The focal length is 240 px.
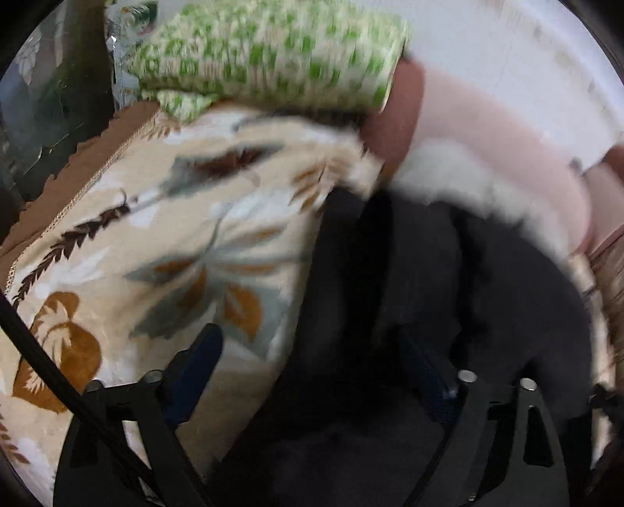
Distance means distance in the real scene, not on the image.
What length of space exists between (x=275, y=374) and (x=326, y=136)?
0.343 m

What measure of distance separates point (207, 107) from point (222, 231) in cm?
29.1

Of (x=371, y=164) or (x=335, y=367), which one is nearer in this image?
(x=335, y=367)

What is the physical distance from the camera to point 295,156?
0.299 meters

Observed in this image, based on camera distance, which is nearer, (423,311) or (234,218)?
(423,311)

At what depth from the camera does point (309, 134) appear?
1.114 ft

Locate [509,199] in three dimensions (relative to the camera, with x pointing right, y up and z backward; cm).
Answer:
(30.3, 9.3, -26.2)

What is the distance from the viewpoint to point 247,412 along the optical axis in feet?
0.416

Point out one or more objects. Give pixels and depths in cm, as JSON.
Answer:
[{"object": "green-and-white patterned cloth", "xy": [273, 55], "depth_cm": 24.2}, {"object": "blanket", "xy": [156, 242], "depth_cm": 19.5}, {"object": "long pink bolster", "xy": [487, 140], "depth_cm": 31.7}]

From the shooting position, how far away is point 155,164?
265 millimetres

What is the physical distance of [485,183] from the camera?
0.861 ft

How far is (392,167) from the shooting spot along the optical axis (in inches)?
15.29

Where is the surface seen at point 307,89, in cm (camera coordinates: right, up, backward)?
(-0.4, 24.7, -28.4)

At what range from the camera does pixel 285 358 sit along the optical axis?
157 mm

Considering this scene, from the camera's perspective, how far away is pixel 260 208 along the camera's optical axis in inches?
9.53

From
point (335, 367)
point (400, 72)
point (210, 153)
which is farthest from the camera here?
point (400, 72)

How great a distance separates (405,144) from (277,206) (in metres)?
0.280

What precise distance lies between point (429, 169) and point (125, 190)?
14.75 inches
